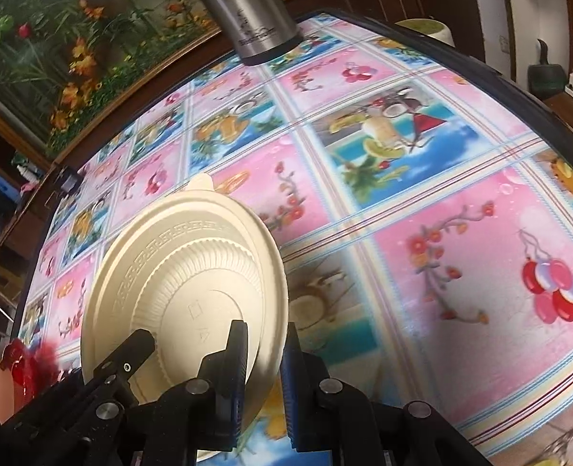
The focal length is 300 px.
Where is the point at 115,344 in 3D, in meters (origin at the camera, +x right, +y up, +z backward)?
(-0.108, -0.070, -0.154)

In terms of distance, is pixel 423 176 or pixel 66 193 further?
pixel 66 193

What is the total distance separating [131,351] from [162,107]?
1.805ft

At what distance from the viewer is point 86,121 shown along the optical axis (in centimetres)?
110.5

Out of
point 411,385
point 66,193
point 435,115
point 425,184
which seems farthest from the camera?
point 66,193

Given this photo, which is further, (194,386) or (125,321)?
(125,321)

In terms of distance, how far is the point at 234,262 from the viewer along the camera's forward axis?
17.0 centimetres

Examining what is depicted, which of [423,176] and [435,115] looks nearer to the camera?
[423,176]

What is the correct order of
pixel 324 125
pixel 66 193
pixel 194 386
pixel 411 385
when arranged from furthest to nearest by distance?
pixel 66 193 > pixel 324 125 > pixel 411 385 > pixel 194 386

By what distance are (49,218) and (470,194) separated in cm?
82.4

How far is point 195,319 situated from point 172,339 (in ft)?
0.069

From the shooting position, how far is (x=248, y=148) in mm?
302

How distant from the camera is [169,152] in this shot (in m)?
0.389

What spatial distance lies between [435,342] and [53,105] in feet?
5.428

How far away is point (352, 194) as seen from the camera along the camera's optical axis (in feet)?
0.693

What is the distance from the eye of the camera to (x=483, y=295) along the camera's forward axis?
13.1cm

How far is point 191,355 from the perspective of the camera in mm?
156

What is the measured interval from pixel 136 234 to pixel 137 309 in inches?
1.93

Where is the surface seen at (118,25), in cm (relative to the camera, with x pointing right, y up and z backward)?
(-69.1, 92.7, -88.6)

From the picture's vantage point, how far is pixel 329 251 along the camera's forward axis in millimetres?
192

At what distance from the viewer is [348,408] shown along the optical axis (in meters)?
0.068

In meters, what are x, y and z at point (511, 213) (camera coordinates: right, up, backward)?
(0.144, 0.015, -0.147)

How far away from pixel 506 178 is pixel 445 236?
0.228 feet
